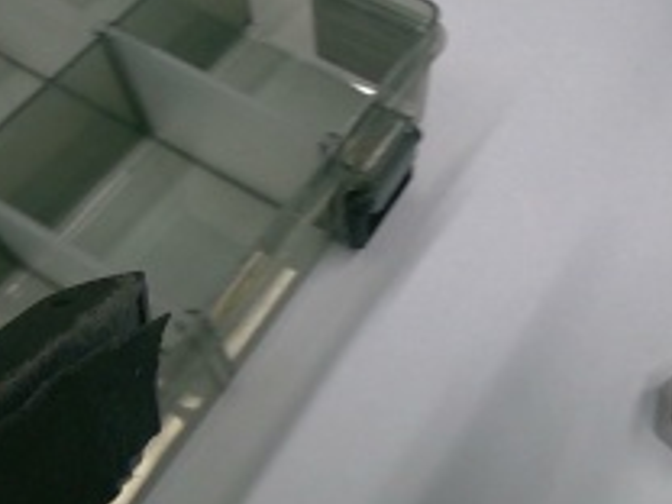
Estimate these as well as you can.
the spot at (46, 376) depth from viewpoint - 7.2cm
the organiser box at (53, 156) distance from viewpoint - 17.8cm
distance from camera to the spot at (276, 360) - 17.6cm
